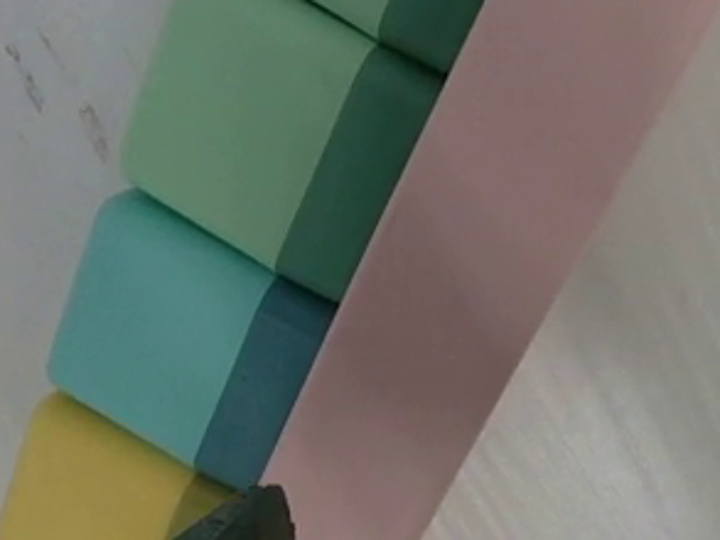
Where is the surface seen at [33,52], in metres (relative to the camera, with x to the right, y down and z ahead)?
(-0.058, -0.039, 0.208)

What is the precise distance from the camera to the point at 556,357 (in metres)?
0.193

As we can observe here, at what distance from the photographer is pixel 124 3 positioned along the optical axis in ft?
0.655

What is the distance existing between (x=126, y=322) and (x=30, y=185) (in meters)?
0.045

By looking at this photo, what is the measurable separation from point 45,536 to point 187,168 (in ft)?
0.260

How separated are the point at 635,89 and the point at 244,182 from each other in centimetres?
6.7

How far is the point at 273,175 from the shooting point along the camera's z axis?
0.171 m

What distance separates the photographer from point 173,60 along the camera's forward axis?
173 millimetres

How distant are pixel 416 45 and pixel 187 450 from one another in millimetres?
82

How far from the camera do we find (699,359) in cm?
18.4

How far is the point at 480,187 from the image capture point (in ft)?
0.470

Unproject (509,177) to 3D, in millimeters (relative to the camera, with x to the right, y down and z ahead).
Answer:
(20, -12, 142)

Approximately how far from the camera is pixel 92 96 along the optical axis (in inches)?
8.14

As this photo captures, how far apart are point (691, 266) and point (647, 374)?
22 millimetres

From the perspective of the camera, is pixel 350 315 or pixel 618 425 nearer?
pixel 350 315

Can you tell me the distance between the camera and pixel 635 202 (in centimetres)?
18.0

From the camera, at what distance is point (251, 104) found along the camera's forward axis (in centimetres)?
16.9

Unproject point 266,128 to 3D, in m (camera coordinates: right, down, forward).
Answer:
(-0.013, -0.021, 0.170)

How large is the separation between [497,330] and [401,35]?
4.6 cm
